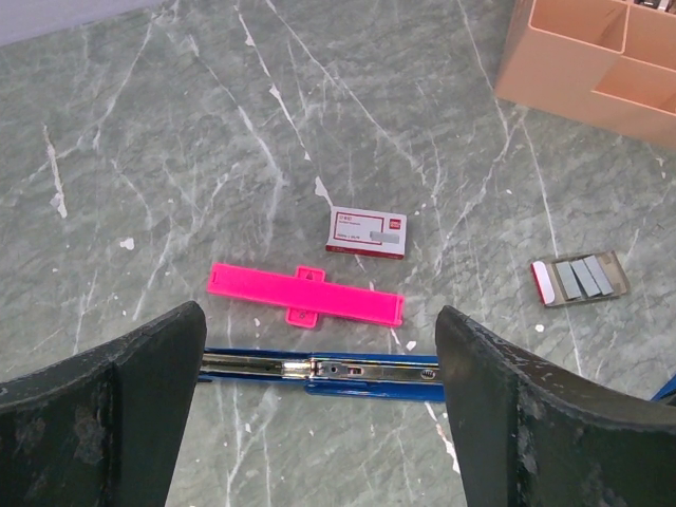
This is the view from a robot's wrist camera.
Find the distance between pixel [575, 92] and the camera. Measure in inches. Pixel [575, 92] sits about 17.2 inches away.
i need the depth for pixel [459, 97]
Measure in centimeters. Estimated at 47.2 centimeters.
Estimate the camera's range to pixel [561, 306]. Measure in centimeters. That's 39.4 centimeters.
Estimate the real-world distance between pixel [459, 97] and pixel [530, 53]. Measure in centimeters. My estimate is 7.9 centimeters.
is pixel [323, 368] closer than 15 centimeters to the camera no
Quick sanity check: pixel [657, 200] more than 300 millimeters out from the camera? yes
